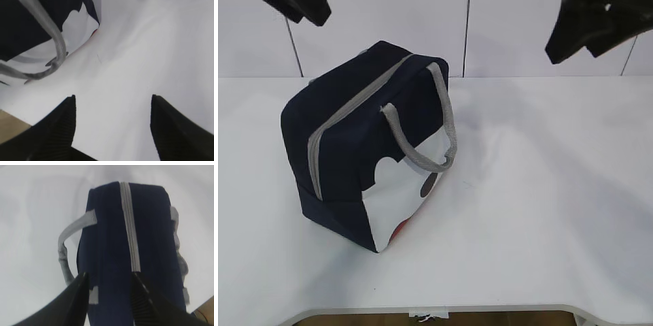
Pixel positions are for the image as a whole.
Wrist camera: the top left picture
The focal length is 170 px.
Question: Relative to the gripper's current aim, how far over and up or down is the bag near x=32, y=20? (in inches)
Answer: left 4.2; up 1.5

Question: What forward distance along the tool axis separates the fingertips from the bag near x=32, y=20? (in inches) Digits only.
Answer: 5.8

